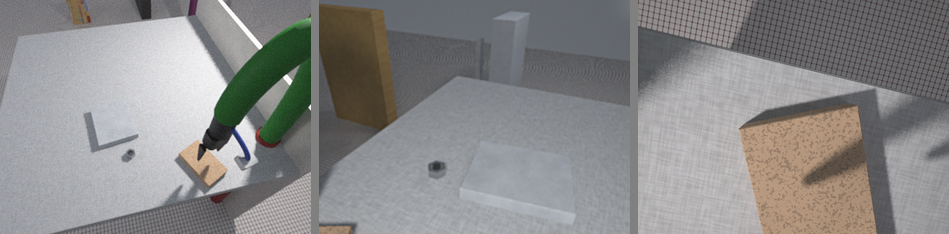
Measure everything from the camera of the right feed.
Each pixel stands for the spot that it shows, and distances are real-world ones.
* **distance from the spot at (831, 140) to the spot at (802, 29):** 90 centimeters
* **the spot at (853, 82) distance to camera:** 19 centimeters
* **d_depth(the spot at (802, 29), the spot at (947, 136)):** 78 centimeters
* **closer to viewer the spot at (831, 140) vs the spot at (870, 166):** the spot at (831, 140)
